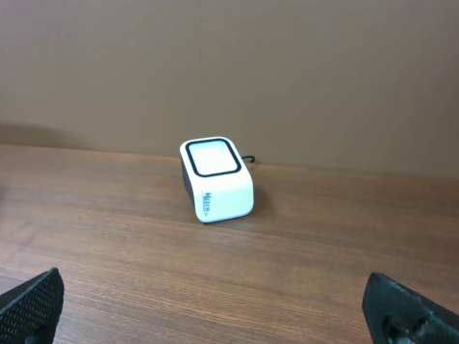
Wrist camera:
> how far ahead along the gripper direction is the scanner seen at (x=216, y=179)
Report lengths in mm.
Approx. 330 mm.
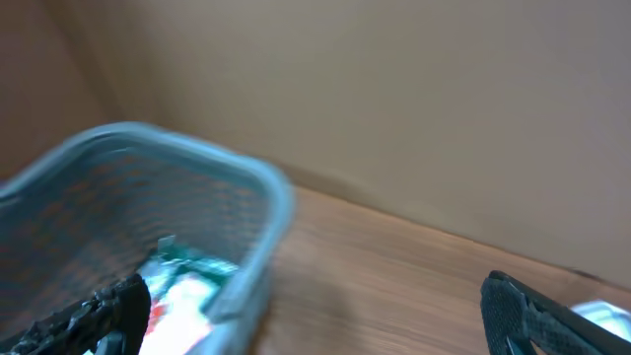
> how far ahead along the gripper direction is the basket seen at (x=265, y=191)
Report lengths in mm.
Approx. 264 mm.
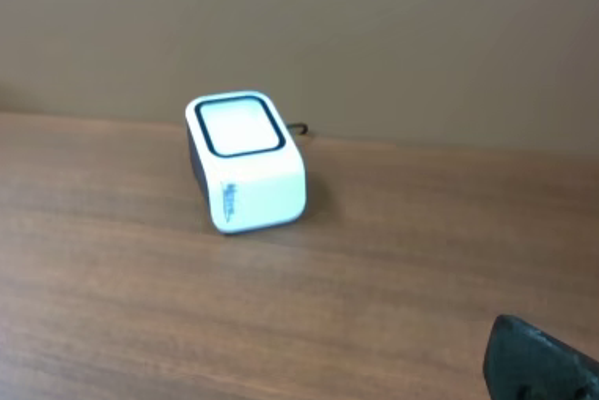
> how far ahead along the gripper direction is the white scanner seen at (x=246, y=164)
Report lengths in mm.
Approx. 328 mm.
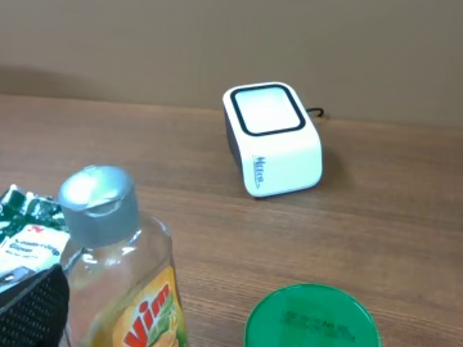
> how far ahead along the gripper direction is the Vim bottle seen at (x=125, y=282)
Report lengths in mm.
Approx. 71 mm.
